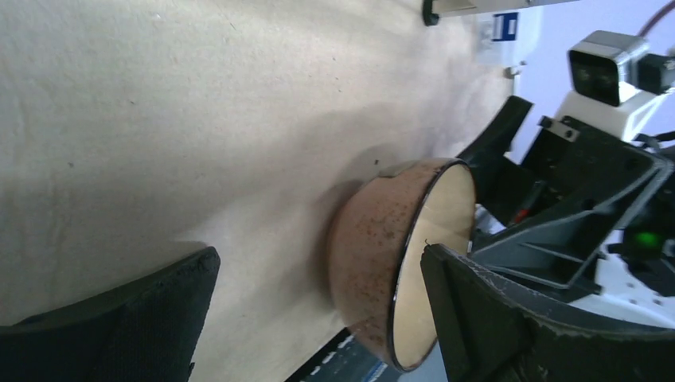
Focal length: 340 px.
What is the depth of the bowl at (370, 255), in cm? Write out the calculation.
Actual size ≈ 10.6 cm
Opposite edges: (363, 344), (426, 159)
Size in the image = √((426 − 363)² + (344 − 159)²) = 195 px
Distance from the camera = focal length × actual size ÷ size in the image = 340 × 10.6 ÷ 195 = 18.5 cm
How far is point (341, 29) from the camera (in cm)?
19.3
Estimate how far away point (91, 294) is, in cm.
11.3
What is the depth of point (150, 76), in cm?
11.6
